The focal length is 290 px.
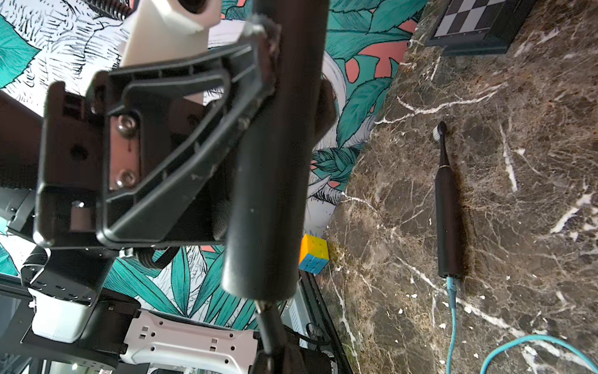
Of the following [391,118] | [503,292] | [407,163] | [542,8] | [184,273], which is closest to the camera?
[503,292]

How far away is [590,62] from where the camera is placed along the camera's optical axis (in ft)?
0.972

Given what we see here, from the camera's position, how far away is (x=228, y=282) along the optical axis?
8.4cm

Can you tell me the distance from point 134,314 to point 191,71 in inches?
16.98

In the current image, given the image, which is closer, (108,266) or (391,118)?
(108,266)

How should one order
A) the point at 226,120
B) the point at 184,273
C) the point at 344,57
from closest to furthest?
the point at 226,120, the point at 344,57, the point at 184,273

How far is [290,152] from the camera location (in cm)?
8.3

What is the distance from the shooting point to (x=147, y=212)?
97mm

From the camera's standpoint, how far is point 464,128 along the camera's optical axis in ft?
1.335

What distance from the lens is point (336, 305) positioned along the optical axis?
1.801ft

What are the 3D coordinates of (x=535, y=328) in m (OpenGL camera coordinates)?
(0.201, -0.114, -0.260)

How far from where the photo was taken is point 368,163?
0.613 meters

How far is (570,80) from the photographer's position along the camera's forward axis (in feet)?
1.008

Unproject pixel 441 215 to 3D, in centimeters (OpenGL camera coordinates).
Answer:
(17.2, -3.3, -36.6)

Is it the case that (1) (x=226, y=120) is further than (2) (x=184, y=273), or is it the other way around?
(2) (x=184, y=273)

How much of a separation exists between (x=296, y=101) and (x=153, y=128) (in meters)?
0.065

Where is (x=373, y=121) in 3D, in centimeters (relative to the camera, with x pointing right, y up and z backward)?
(17.3, 14.4, -70.5)

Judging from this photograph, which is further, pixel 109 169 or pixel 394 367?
pixel 394 367

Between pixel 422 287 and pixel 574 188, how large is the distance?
0.181 metres

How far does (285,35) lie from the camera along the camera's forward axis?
0.269 ft

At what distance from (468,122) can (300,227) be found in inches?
15.76

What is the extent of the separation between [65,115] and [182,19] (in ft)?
0.238

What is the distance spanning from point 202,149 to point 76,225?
0.221 feet
